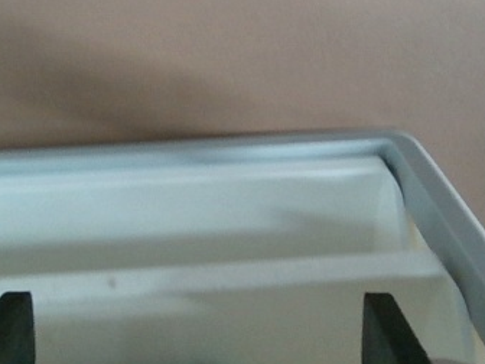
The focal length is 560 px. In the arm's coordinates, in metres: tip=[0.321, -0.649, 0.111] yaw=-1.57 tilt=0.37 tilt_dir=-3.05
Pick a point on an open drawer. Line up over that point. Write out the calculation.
Open drawer: at (201, 159)
Going straight down, the gripper lands at: (202, 142)
Offset right in the picture ≈ 0.000 m
Offset up in the picture ≈ -0.006 m
Picture right, in the arm's axes = (cos(yaw), sin(yaw)) = (cos(-1.57), sin(-1.57)) = (0.001, -1.000)
Picture up, in the arm's axes = (-sin(yaw), cos(yaw)) = (1.000, 0.001)
Move = offset right * picture right + offset up * picture up = 0.000 * (0.001, -1.000) + (-0.006) * (1.000, 0.001) = (-0.006, 0.000) m
New position = tip + move = (0.321, -0.649) + (-0.006, 0.000) = (0.315, -0.649) m
Distance to move = sqrt((-0.006)^2 + 0.000^2) = 0.006 m
Lined up to begin with (within 0.02 m)? 0.006 < 0.02, so yes
